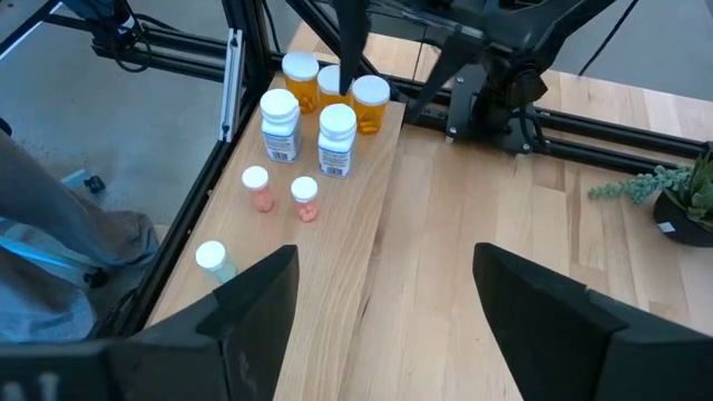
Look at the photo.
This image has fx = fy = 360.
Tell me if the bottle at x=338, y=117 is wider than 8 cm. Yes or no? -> no
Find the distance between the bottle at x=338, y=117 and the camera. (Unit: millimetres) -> 380
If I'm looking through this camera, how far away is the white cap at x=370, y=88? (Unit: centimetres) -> 43.5
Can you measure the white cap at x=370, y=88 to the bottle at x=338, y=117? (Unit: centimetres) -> 8.1
